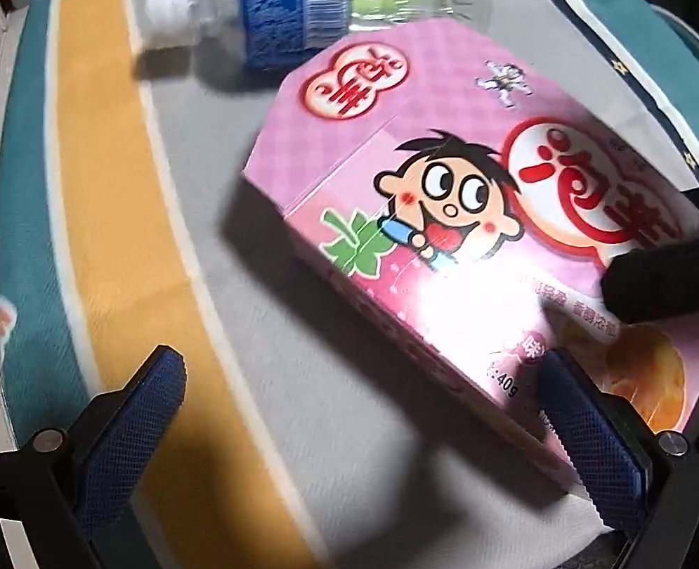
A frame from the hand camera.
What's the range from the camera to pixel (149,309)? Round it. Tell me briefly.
Close to 0.15 m.

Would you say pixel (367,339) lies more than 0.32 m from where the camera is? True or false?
false

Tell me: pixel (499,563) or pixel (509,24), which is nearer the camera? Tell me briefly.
Pixel (499,563), it seems.

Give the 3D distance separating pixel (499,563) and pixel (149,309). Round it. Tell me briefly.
Just about 0.17 m.

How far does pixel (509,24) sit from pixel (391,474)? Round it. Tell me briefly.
Estimated: 0.28 m.

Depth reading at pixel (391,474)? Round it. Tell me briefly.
Estimated at 0.14 m.

